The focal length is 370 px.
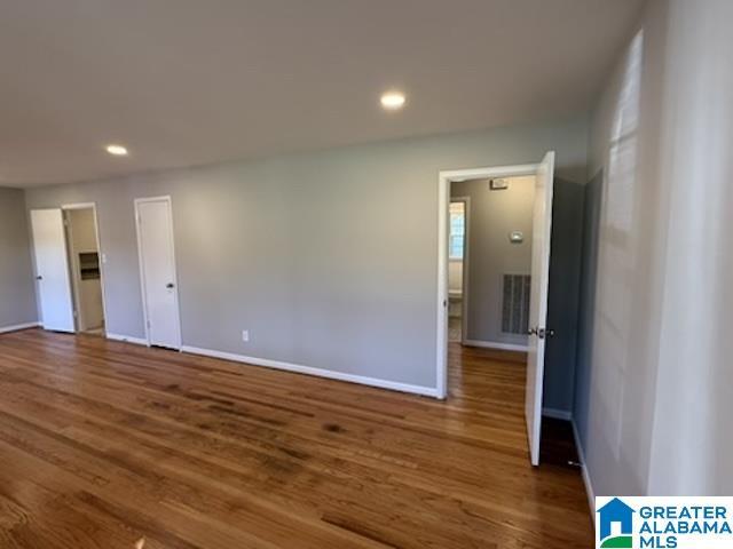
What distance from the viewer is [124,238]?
518cm

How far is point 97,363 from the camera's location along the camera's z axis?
4.53m

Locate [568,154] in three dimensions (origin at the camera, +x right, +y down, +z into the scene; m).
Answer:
(1.53, -0.91, 2.80)

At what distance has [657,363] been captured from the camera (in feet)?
4.00

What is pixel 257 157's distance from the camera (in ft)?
13.1

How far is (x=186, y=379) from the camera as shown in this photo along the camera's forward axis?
13.0 ft

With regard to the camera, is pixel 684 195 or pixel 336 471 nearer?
pixel 684 195

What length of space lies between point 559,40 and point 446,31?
547 millimetres

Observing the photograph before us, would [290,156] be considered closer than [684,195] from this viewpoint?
No

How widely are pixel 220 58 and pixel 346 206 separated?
6.27 ft

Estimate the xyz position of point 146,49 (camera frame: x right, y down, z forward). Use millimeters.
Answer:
(-1036, -1057, 1739)

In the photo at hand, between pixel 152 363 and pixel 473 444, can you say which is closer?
pixel 473 444

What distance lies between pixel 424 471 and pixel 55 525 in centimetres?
204

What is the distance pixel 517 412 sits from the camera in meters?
3.14

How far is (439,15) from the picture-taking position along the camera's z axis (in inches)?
58.5

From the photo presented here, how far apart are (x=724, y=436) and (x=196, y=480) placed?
2518 mm

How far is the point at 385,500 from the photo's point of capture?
210 cm

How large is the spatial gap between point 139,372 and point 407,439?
3235 mm

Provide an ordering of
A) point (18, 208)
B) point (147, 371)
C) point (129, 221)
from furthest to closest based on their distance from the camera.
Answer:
point (18, 208) > point (129, 221) > point (147, 371)

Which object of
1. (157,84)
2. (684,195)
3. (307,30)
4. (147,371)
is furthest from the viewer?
(147,371)

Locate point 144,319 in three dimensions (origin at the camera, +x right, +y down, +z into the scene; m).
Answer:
(-3.10, 0.63, 5.18)

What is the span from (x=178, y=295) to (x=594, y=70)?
15.8 ft

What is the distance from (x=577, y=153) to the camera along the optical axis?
2.77 metres
